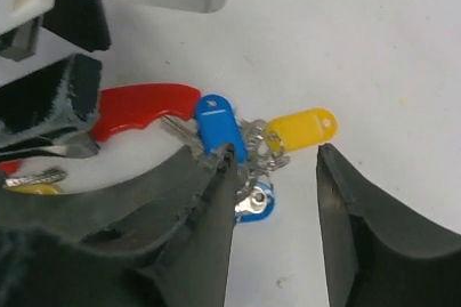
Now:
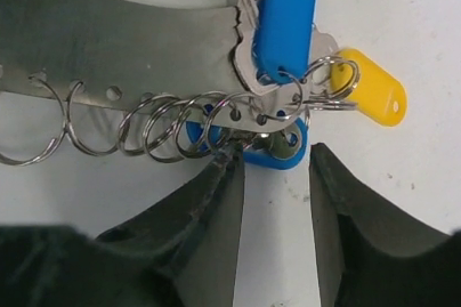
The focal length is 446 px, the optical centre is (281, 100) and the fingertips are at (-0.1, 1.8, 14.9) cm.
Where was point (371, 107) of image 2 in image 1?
[308, 139]
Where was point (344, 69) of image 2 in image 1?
[271, 139]
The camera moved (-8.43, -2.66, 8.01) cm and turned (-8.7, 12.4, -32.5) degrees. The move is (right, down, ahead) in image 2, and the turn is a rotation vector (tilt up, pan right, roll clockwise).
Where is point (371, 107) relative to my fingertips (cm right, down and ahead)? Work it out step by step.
Same point in image 1: (308, 139)
Lens distortion: small
Corrected for the turn = (308, 139) rotated by (8.7, -12.4, 32.5) degrees = (209, 56)
Shift in x = 209 - 371 = -162 px
Pixels from centre = 209 - 281 = -72 px
Depth = (focal length × move right - pixels from centre × move ahead) / shift = (446 × (-8.43) - (-72) × 8.01) / (-162) = (-3759.78 - (-576.72)) / (-162) = -3183.06 / (-162) = 19.6 cm
Right of the camera = (x - centre x) × depth / focal length = (371 - 281) × 19.6 / 446 = 4.0 cm
Down from the camera = (y - centre y) × depth / focal length = (107 - 100) × 19.6 / 446 = 0.3 cm
From the fingertips = (right, down, depth) - fingertips = (4.0, 0.3, 19.6) - (-0.1, 1.8, 14.9) = (4.1, -1.5, 4.7) cm
Would closing now pinch that exact spot? no
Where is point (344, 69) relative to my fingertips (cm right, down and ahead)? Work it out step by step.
Same point in image 1: (271, 139)
Lens distortion: small
Corrected for the turn = (271, 139) rotated by (8.7, -12.4, 32.5) degrees = (176, 35)
Shift in x = 176 - 344 = -168 px
Pixels from centre = 176 - 281 = -105 px
Depth = (focal length × move right - pixels from centre × move ahead) / shift = (446 × (-8.43) - (-105) × 8.01) / (-168) = (-3759.78 - (-841.05)) / (-168) = -2918.73 / (-168) = 17.4 cm
Right of the camera = (x - centre x) × depth / focal length = (344 - 281) × 17.4 / 446 = 2.5 cm
Down from the camera = (y - centre y) × depth / focal length = (69 - 100) × 17.4 / 446 = -1.2 cm
From the fingertips = (right, down, depth) - fingertips = (2.5, -1.2, 17.4) - (-0.1, 1.8, 14.9) = (2.6, -3.0, 2.5) cm
Would closing now pinch that exact spot? no
